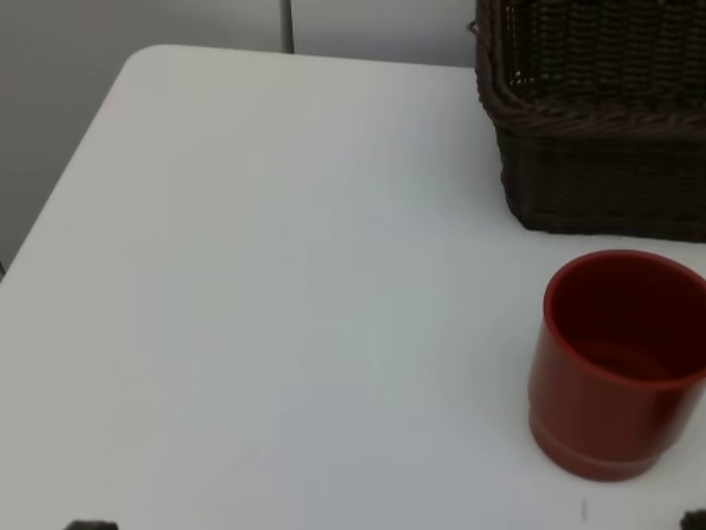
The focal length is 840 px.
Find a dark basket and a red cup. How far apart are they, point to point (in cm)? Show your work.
Dark basket: at (649, 117), depth ~ 43.5 cm
Red cup: at (637, 333), depth ~ 42.3 cm
Difference in the image plane ~ 11.1 cm
Depth difference = 43.5 - 42.3 = 1.2 cm
Distance = sqrt(difference in the image plane**2 + depth difference**2) = sqrt(11.1**2 + 1.2**2) = 11.2 cm
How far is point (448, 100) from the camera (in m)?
0.60
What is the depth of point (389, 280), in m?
0.49
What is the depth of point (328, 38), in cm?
64.6
